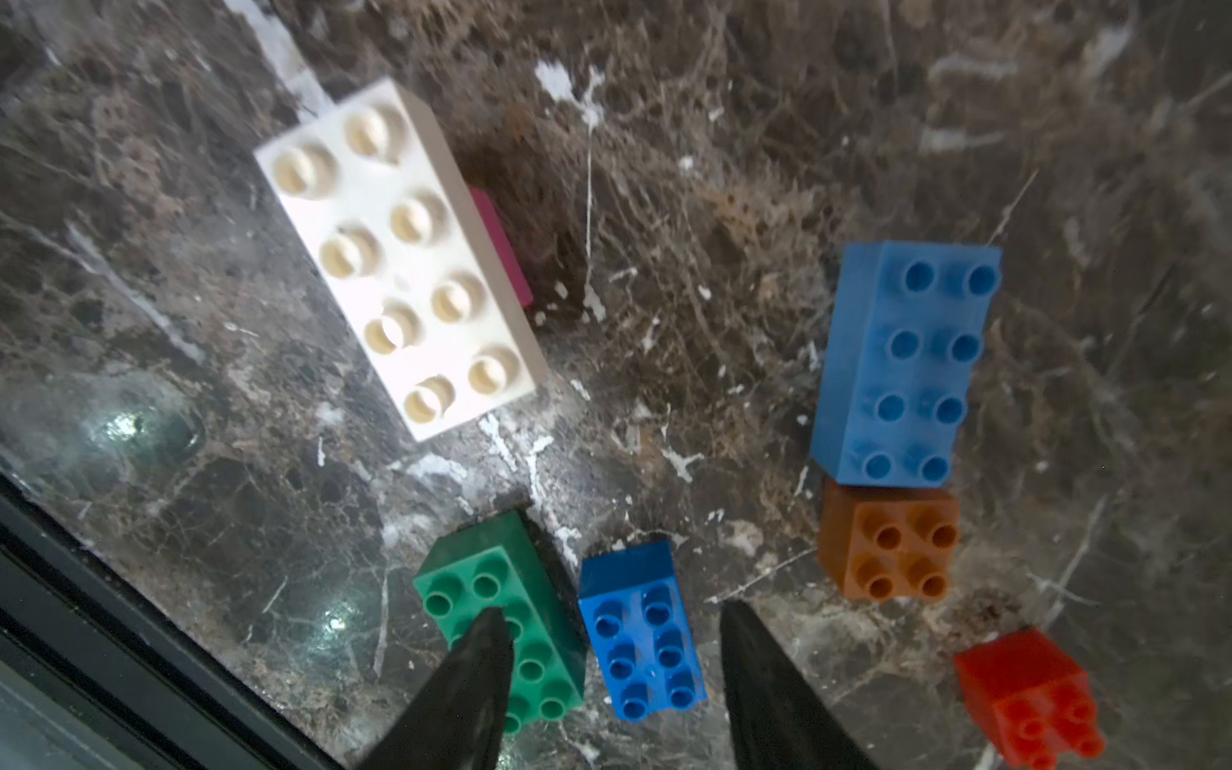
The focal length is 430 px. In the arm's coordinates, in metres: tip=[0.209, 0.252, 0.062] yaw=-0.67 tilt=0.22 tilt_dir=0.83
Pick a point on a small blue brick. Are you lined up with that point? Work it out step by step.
Small blue brick: at (640, 633)
Going straight down, the gripper lands at: (614, 501)
Offset right in the image ≈ 0.009 m
Offset up in the image ≈ -0.034 m
Image right, in the arm's axes = (cos(yaw), sin(yaw)) = (cos(-0.67), sin(-0.67)) = (0.784, -0.621)
Image up, in the arm's axes = (-sin(yaw), cos(yaw)) = (0.621, 0.784)
Move = offset right × image right + offset up × image up = 0.009 × (0.784, -0.621) + (-0.034) × (0.621, 0.784) = (-0.014, -0.032) m
New position = tip + move = (0.209, 0.252) + (-0.014, -0.032) = (0.195, 0.220) m
Distance to move = √((-0.014)² + (-0.032)²) = 0.035 m
Lined up (within 0.02 m)? 0.035 ≥ 0.02, so no
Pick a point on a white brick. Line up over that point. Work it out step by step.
White brick: at (400, 260)
Going straight down, the gripper lands at: (614, 501)
Offset right in the image ≈ -0.045 m
Offset up in the image ≈ 0.073 m
Image right, in the arm's axes = (cos(yaw), sin(yaw)) = (cos(-0.67), sin(-0.67)) = (0.784, -0.621)
Image up, in the arm's axes = (-sin(yaw), cos(yaw)) = (0.621, 0.784)
Move = offset right × image right + offset up × image up = -0.045 × (0.784, -0.621) + 0.073 × (0.621, 0.784) = (0.010, 0.085) m
New position = tip + move = (0.209, 0.252) + (0.010, 0.085) = (0.219, 0.337) m
Distance to move = √(0.010² + 0.085²) = 0.086 m
Lined up before moving (within 0.02 m)? 0.086 ≥ 0.02, so no
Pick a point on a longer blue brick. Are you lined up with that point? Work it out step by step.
Longer blue brick: at (899, 360)
Going straight down, the gripper lands at: (614, 501)
Offset right in the image ≈ 0.074 m
Offset up in the image ≈ 0.051 m
Image right, in the arm's axes = (cos(yaw), sin(yaw)) = (cos(-0.67), sin(-0.67)) = (0.784, -0.621)
Image up, in the arm's axes = (-sin(yaw), cos(yaw)) = (0.621, 0.784)
Move = offset right × image right + offset up × image up = 0.074 × (0.784, -0.621) + 0.051 × (0.621, 0.784) = (0.090, -0.006) m
New position = tip + move = (0.209, 0.252) + (0.090, -0.006) = (0.299, 0.246) m
Distance to move = √(0.090² + (-0.006)²) = 0.090 m
Lined up (within 0.02 m)? 0.090 ≥ 0.02, so no
